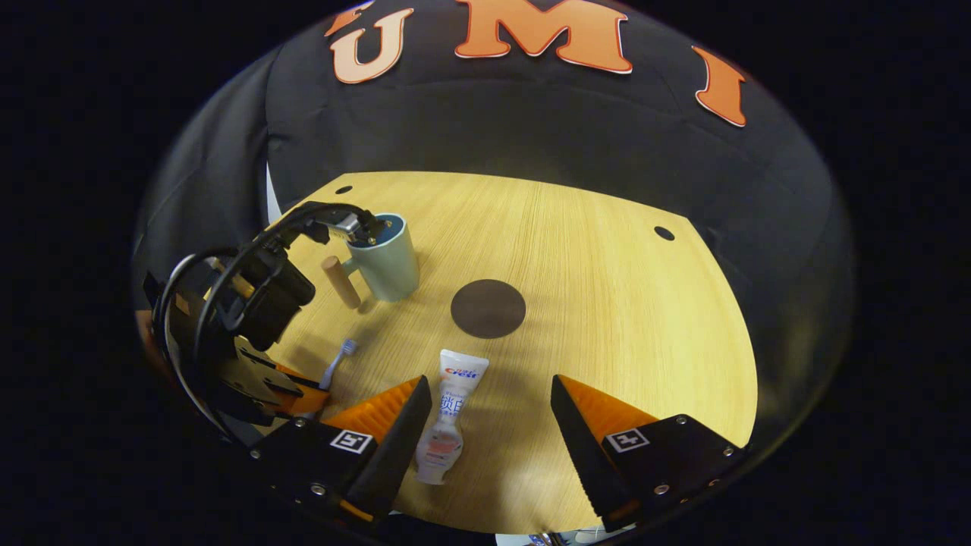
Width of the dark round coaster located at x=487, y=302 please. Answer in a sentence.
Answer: The dark round coaster located at x=487, y=302 measures 9.5 centimeters across.
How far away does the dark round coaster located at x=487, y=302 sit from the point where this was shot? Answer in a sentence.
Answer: Seen from the camera, the dark round coaster located at x=487, y=302 lies at a depth of 31.5 centimeters.
